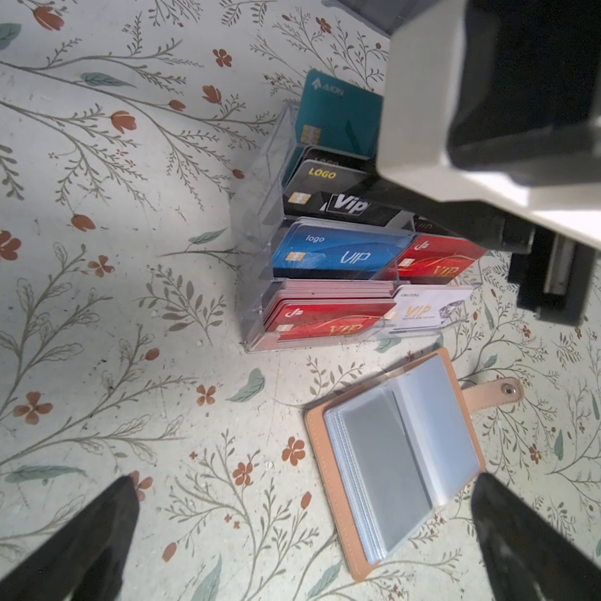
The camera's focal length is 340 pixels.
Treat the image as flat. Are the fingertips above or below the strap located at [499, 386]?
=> below
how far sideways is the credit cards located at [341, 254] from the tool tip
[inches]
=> 1.1 inches right
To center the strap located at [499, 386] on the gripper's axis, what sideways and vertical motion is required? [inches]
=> 7.2 inches right / 4.6 inches down
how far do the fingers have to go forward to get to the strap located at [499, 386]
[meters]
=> 0.179 meters
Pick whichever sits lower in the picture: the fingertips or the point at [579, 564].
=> the point at [579, 564]
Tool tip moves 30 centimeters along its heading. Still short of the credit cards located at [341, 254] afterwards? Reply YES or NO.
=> NO
